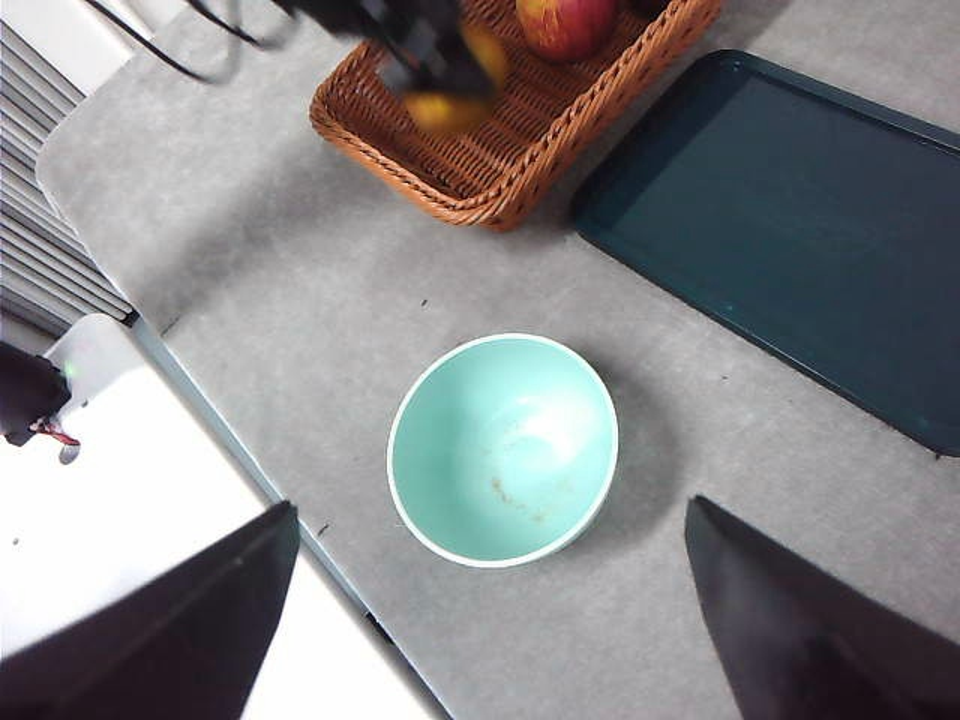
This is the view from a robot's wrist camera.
Input: In the wrist camera image, does the bowl seen at (503,452) need to be moved right or left to be at the flat black tray seen at (795,225)?
Output: right
Input: On which side of the basket seen at (510,135) do the gripper's jaws appear in the photo, left or right?
Output: left
Input: Against the bowl seen at (503,452), is the flat black tray seen at (795,225) down or up in the picture?
Output: up
Input: To head to the basket seen at (510,135), should the bowl seen at (503,452) move down or up in the image?
Output: up
Input: moving the gripper 340 millimetres forward: do the fingertips end up past the bowl seen at (503,452)?
Output: yes
